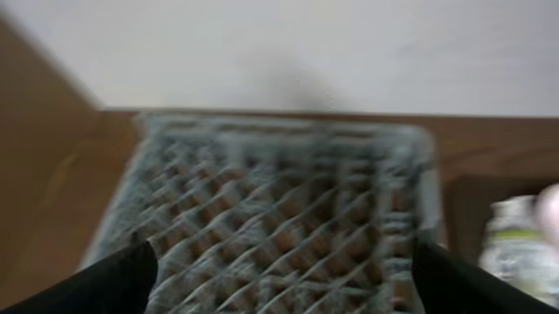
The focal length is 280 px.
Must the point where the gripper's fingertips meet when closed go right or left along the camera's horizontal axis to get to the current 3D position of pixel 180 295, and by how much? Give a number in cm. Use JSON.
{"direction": "left", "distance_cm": 14.6}

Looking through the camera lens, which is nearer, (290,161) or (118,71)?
(290,161)

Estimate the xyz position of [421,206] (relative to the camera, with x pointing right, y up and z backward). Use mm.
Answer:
(183, -64, -371)

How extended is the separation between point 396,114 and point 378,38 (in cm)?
17.3

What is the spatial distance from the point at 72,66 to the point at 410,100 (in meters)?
0.646

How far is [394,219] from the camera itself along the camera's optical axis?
426 millimetres

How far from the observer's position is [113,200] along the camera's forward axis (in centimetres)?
51.8

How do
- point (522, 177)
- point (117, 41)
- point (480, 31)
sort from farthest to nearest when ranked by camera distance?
point (117, 41), point (522, 177), point (480, 31)

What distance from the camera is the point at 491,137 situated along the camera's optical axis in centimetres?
48.5

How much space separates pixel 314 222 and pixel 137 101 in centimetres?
46.2

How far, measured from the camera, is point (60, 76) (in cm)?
55.4

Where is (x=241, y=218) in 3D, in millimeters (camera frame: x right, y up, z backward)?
(-64, -98, -456)

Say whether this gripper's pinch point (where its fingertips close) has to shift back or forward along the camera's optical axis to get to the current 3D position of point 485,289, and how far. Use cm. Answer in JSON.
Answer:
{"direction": "back", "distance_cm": 3.2}

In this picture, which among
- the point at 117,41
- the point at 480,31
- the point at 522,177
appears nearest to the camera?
the point at 480,31

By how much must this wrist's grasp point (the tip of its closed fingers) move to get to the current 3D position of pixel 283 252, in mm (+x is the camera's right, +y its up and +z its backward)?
(4, -108, -328)

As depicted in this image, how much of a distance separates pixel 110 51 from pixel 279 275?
47.8 centimetres

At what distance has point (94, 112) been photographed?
0.635 metres

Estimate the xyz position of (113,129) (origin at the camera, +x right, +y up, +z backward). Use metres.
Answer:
(-0.365, 0.061, -0.613)

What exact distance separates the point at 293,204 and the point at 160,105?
1.237ft

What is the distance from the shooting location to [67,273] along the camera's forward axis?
0.455 m

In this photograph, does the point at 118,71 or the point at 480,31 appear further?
the point at 118,71

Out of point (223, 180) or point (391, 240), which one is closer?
point (391, 240)

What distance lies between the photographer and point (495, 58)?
41.1 centimetres

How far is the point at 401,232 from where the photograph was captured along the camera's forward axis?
41.5 cm

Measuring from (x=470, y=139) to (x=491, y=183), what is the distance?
0.085 metres

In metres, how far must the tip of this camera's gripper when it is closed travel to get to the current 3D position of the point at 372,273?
0.347

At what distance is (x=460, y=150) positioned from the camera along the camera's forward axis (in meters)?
0.480
